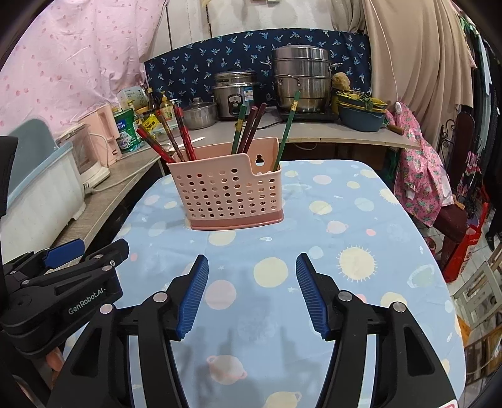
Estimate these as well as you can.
The light blue cloth located at (377, 257), when compared with the pink basket located at (225, 190) in the photo, sits on the right.
Sliding the pink basket located at (225, 190) over to the light blue cloth located at (377, 257) would move it in the image in this vertical direction: down.
